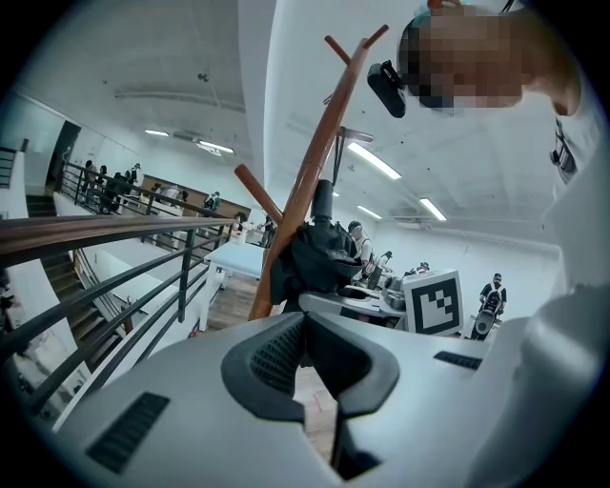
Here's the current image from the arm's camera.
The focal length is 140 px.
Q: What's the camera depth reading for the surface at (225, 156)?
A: 4.60 metres
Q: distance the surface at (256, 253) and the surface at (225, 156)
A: 5.00 metres
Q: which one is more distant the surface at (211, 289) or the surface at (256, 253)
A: The surface at (256, 253)
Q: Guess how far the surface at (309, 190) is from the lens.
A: 0.19 metres
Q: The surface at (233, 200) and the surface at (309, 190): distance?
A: 5.98 metres
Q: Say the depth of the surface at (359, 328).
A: 0.07 metres
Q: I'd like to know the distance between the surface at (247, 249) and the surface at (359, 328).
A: 1.82 metres
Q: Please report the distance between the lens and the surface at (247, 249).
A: 1.73 metres
